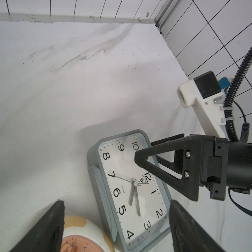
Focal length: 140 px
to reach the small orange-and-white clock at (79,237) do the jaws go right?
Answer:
no
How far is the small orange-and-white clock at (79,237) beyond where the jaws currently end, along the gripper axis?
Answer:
To be level with the small orange-and-white clock at (79,237), the gripper must still advance 2.3cm.
